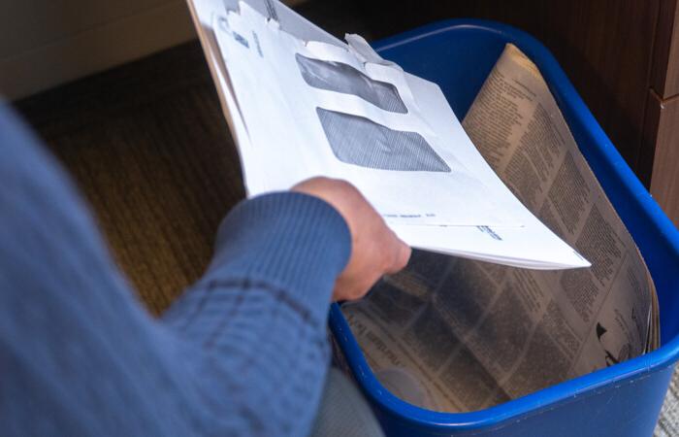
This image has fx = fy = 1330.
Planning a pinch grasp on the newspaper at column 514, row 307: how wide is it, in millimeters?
It's about 280 millimeters across.
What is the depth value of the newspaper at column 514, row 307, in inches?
50.1 inches.
